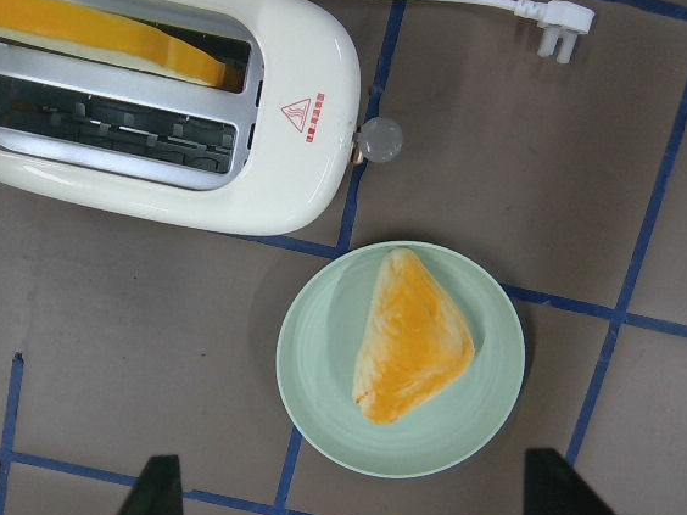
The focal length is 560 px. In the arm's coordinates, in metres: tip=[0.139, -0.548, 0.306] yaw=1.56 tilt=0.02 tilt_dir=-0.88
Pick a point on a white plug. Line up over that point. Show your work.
White plug: at (565, 21)
Spot straight below the gripper: (328, 292)
Gap right in the image ~ 0.173 m
Gap up in the image ~ 0.202 m
Image right, in the arm's axes = (cos(yaw), sin(yaw)) = (cos(1.56), sin(1.56)) = (0.011, 1.000)
Image up, in the arm's axes = (-sin(yaw), cos(yaw)) = (-1.000, 0.011)
Move = gap right * image right + gap up * image up = 0.173 * (0.011, 1.000) + 0.202 * (-1.000, 0.011) = (-0.200, 0.175) m
Goal = tip + move = (0.139, -0.548) + (-0.200, 0.175) = (-0.061, -0.373) m
Distance to move = sqrt((-0.200)**2 + 0.175**2) = 0.266 m
Lined up already (within 0.02 m)? 0.266 >= 0.02, so no
